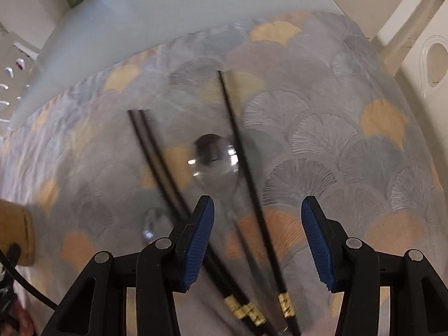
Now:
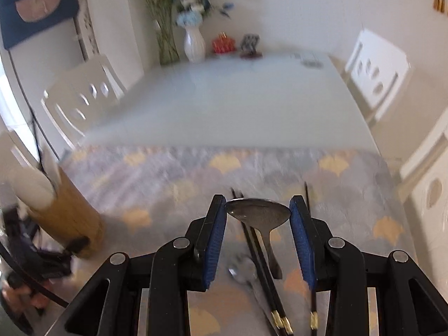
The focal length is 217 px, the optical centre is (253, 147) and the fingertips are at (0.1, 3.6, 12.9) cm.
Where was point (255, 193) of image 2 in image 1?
[160, 105]
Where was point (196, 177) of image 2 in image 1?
[91, 111]
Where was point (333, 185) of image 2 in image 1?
[279, 60]
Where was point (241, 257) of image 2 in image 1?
[159, 213]
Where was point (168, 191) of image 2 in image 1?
[67, 143]
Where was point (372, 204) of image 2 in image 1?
[351, 80]
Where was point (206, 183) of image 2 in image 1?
[103, 113]
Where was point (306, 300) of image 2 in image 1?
[256, 266]
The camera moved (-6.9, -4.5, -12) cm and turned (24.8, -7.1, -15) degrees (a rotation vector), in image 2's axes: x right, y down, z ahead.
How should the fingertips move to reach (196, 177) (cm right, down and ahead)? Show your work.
In image 1: (91, 111)
Lens distortion: too large to triangulate
Depth by eye ≈ 36.6 cm
Right of the camera ≈ -10.1 cm
Down from the camera ≈ 5.2 cm
Offset = (right, down, depth) - fingertips = (-10.1, 5.2, 36.6) - (0.1, 3.6, 12.9) = (-10.2, 1.6, 23.7) cm
Between the fingers? no
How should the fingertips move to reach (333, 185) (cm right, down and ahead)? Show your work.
In image 1: (279, 60)
Lens distortion: too large to triangulate
Depth by eye ≈ 33.6 cm
Right of the camera ≈ 13.1 cm
Down from the camera ≈ 6.2 cm
Offset = (right, down, depth) - fingertips = (13.1, 6.2, 33.6) - (0.1, 3.6, 12.9) = (13.0, 2.6, 20.7) cm
Between the fingers? no
